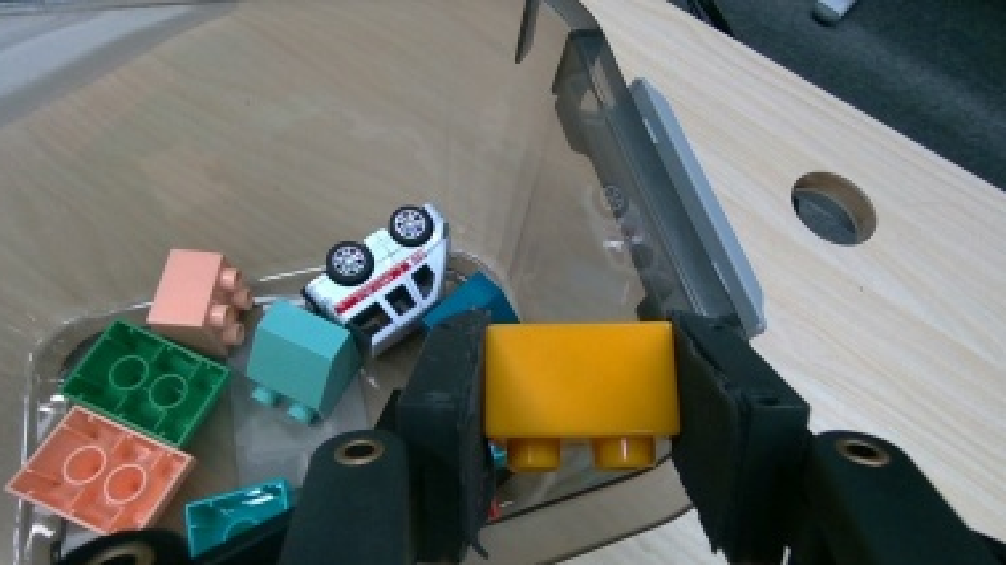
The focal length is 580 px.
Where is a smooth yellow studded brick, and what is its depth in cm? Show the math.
Position in the image: (577, 380)
Opposite edges: (579, 325), (581, 442)
Apparent size = √((581 − 579)² + (442 − 325)²) = 117 px
Actual size ≈ 1.9 cm
Depth = focal length × actual size / apparent size = 580 × 1.9 / 117 = 9.4 cm
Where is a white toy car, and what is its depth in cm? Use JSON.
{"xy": [380, 274], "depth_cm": 21.7}
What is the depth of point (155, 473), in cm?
19.6
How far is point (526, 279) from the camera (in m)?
0.25
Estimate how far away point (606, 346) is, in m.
0.10
